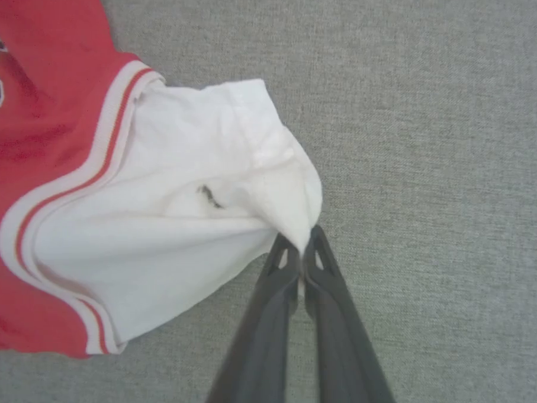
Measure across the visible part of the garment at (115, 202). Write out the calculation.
Physical span: about 14.4 cm
Edge pixels: (115, 50), (115, 352)
Apparent span = 352 - 50 = 302 px
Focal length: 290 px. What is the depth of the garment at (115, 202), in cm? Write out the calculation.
Depth = focal length * physical span / apparent span = 290 * 14.4 / 302 = 13.8 cm
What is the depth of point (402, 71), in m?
0.140
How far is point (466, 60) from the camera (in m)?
0.140
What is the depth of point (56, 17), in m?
0.143
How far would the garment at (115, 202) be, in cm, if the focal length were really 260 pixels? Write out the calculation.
Depth = focal length * physical span / apparent span = 260 * 14.4 / 302 = 12.4 cm
